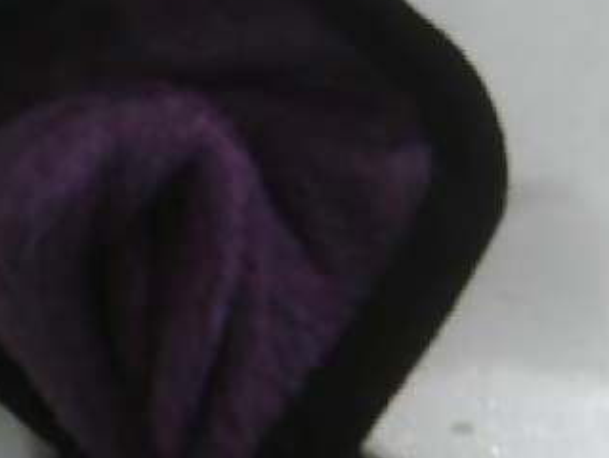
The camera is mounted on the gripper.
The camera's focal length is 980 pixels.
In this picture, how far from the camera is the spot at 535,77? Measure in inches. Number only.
5.4
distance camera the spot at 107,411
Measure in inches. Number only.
4.1
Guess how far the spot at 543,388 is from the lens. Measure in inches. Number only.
5.8
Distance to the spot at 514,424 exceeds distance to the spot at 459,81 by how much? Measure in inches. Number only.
0.9
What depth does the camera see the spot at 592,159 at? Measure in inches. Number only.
5.6
